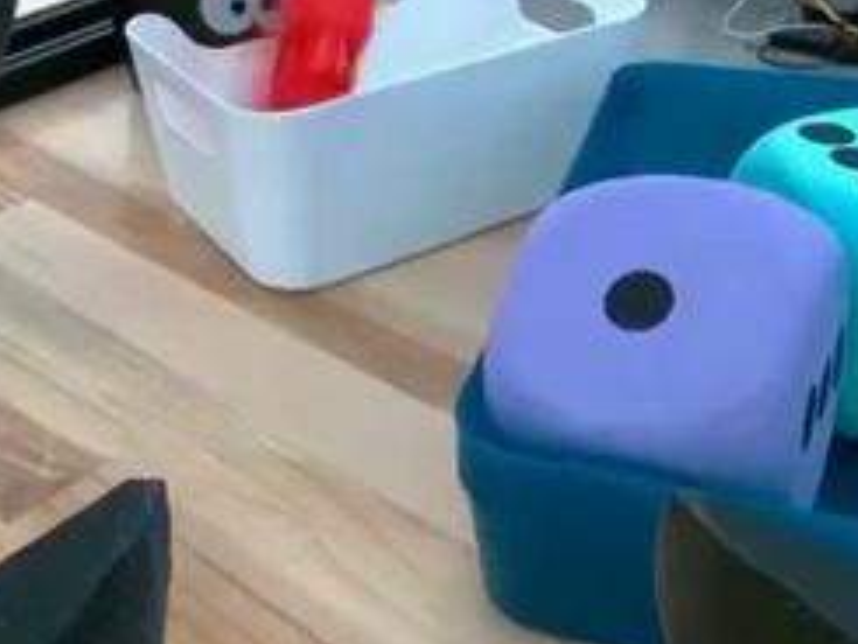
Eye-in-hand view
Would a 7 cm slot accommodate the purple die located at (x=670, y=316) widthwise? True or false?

False

